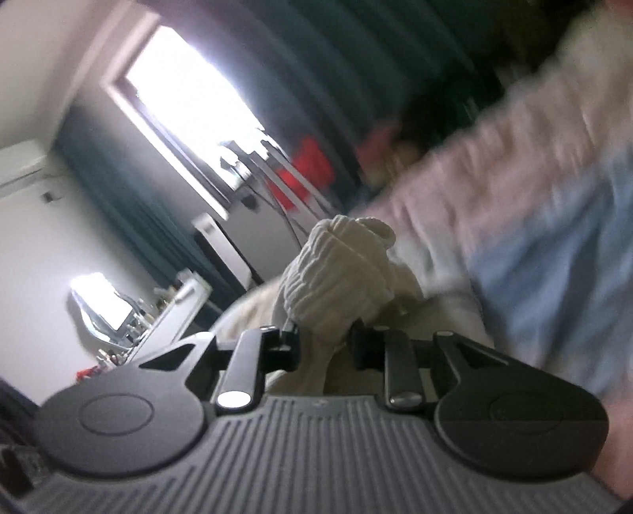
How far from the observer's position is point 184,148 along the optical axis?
68.83 inches

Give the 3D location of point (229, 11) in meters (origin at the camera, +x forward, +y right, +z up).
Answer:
(1.138, -0.498, 1.274)

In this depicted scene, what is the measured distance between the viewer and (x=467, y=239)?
31.4 centimetres

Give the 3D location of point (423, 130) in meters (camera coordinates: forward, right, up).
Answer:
(1.024, 0.394, 0.455)

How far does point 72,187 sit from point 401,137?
101.36 inches

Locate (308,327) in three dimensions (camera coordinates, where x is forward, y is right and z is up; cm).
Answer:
(11.2, -0.5, -3.1)

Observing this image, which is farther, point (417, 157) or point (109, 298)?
point (109, 298)

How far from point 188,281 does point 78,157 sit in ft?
4.99

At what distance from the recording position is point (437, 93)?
1.01 metres

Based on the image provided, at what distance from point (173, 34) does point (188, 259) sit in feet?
5.09

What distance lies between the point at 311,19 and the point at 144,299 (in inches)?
84.17

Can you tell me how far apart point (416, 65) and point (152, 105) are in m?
1.69

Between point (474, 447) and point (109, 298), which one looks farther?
point (109, 298)

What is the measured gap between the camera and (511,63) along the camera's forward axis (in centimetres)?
86.8

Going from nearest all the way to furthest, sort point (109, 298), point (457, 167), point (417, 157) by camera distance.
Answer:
point (457, 167) → point (417, 157) → point (109, 298)

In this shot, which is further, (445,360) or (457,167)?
(457,167)

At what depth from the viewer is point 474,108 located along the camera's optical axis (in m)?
0.84

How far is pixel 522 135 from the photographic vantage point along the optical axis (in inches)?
13.55

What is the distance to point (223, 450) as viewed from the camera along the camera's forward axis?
4.1cm

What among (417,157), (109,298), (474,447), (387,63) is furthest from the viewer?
(109,298)

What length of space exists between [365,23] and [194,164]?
137.2 cm

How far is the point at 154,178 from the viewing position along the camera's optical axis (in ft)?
5.94

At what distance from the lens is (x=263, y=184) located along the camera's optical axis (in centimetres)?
118.7
